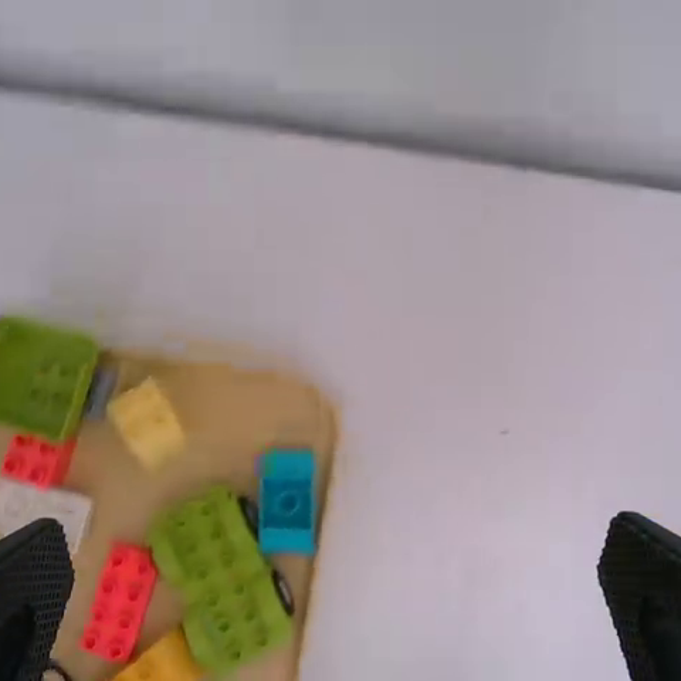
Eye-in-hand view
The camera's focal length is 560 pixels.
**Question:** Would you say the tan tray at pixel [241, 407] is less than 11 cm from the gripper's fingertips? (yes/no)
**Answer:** no

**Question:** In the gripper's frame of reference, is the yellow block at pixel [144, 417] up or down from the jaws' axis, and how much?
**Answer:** down: 11.7 cm

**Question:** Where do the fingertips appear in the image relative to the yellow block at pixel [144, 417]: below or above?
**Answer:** below

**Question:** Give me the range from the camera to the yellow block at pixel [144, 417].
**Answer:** ~34.1 cm

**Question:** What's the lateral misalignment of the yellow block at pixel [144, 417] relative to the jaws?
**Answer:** left: 11.8 cm

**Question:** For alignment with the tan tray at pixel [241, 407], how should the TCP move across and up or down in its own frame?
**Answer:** left: 6.1 cm and down: 12.3 cm

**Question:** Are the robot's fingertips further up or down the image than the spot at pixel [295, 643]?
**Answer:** up

